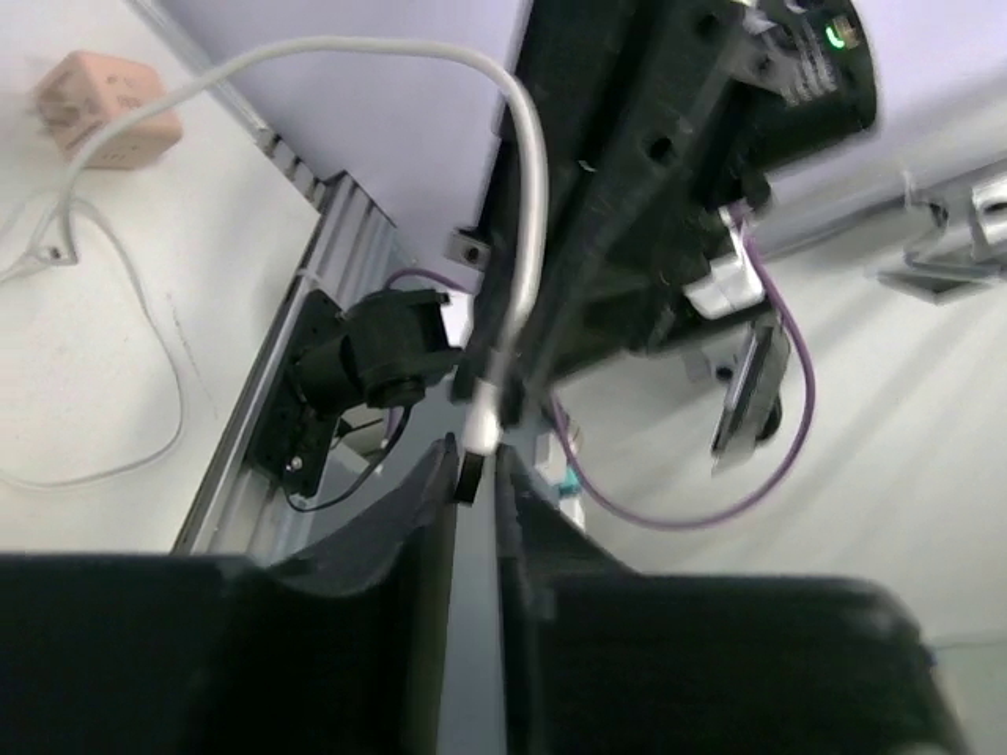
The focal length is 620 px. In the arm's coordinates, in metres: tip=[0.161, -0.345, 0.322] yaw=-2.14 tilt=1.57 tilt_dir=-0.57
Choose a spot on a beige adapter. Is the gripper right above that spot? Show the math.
Beige adapter: at (92, 87)
Going straight down, the gripper lands: left of the picture
Gap right in the picture ≈ -0.094 m (as if seen from straight overhead; perspective puts the point's pixel right of the landing spot)
Gap up in the picture ≈ 0.308 m
Picture right, in the arm's axes = (cos(yaw), sin(yaw)) = (cos(-2.14), sin(-2.14)) = (-0.539, -0.842)
Picture up, in the arm's axes = (-sin(yaw), cos(yaw)) = (0.842, -0.539)
Move = gap right * picture right + gap up * picture up = -0.094 * (-0.539, -0.842) + 0.308 * (0.842, -0.539) = (0.310, -0.087) m
Target = tip + move = (0.161, -0.345) + (0.310, -0.087) = (0.471, -0.432) m
Length of the move = sqrt(0.310^2 + (-0.087)^2) = 0.322 m
Lined up (within 0.02 m)? 0.322 >= 0.02, so no
